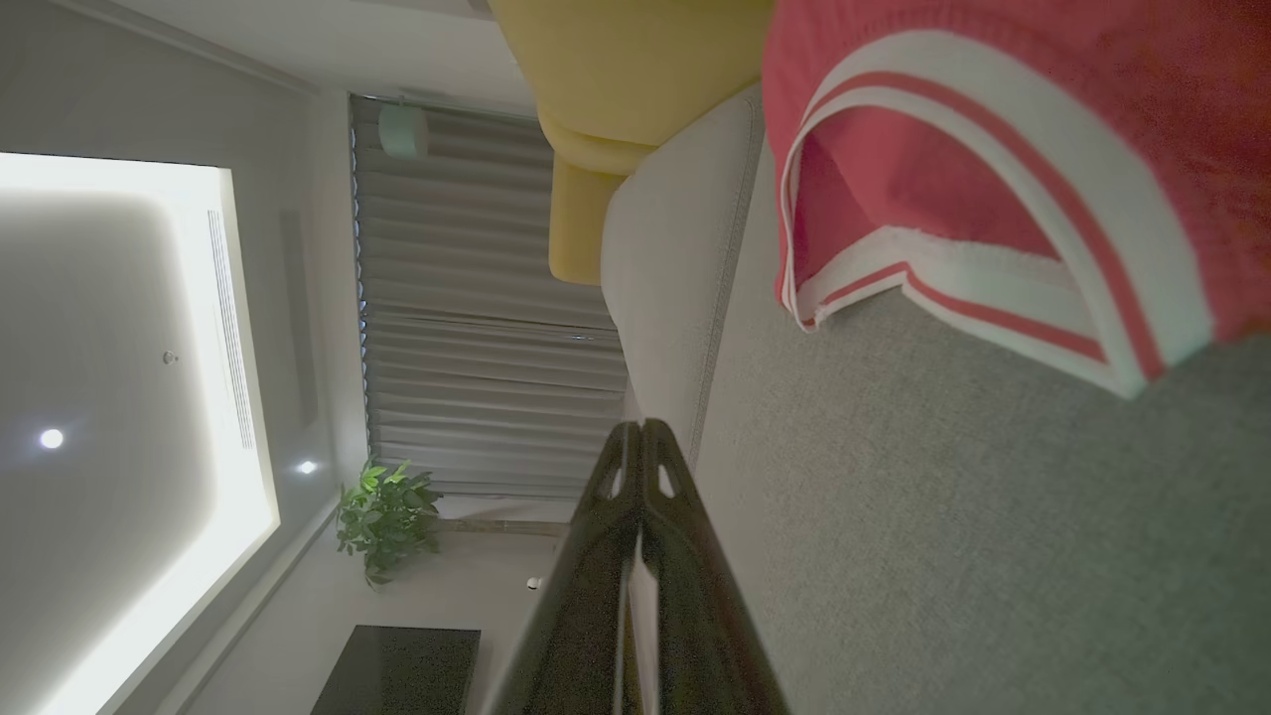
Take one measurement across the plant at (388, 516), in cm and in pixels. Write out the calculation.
Real size ≈ 70.9 cm
Edge pixels: (385, 583), (391, 474)
Size in the image = √((391 - 385)² + (583 - 474)²) = 109 px
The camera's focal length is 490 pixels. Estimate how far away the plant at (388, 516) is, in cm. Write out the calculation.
Distance = focal length · real size / size in the image = 490 · 70.9 / 109 = 318.7 cm
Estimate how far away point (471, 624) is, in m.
2.890
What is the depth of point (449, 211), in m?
3.347
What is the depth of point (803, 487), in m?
0.233
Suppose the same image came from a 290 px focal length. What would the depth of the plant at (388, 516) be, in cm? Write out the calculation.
Distance = focal length · real size / size in the image = 290 · 70.9 / 109 = 188.6 cm
